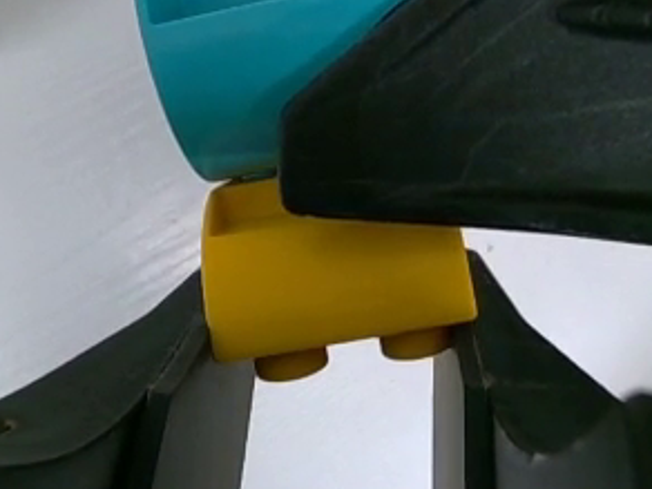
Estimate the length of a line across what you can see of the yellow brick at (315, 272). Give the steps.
Physical size: about 3.4 cm
Opposite edges: (202, 272), (470, 272)
Apparent size = 470 - 202 = 268 px
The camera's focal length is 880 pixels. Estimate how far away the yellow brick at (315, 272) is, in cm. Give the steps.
Distance = focal length * physical size / apparent size = 880 * 3.4 / 268 = 11.2 cm
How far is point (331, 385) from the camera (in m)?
0.09
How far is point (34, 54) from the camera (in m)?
0.22
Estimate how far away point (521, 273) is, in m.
0.34
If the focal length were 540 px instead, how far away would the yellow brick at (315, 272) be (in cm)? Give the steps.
Distance = focal length * physical size / apparent size = 540 * 3.4 / 268 = 6.9 cm
